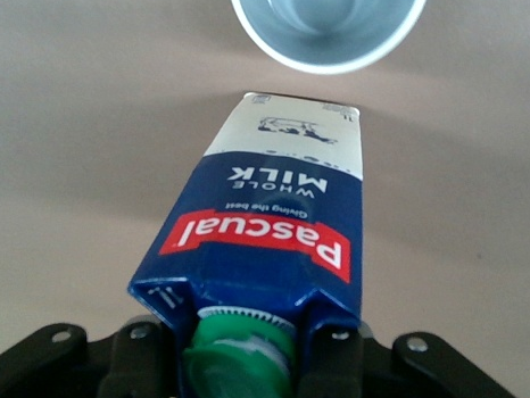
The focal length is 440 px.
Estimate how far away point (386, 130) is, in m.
0.296
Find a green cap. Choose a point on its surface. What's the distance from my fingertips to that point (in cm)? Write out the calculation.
Where the fingertips would meet: at (257, 313), depth ~ 16.4 cm
Green cap: at (240, 357), depth ~ 10.3 cm
Forward = object depth - fingertip depth = 10.3 - 16.4 = -6.1 cm
Right of the fingertips ~ 0.0 cm
Down from the fingertips ~ -1.3 cm
Straight-line distance = sqrt(forward**2 + right**2 + down**2) = sqrt((-6.1)**2 + 0.0**2 + (-1.3)**2) = 6.2 cm
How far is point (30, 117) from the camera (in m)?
0.312
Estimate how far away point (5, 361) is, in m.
0.103
